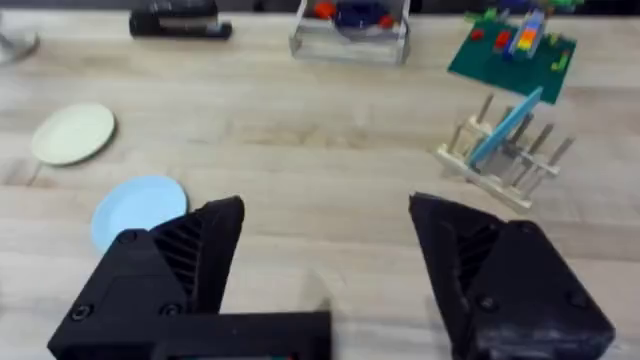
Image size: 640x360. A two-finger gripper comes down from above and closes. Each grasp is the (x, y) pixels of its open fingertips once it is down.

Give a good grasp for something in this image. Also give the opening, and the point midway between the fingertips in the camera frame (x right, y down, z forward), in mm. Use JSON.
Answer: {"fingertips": [[495, 121], [523, 134]], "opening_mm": 31, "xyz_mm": [197, -50, 391]}

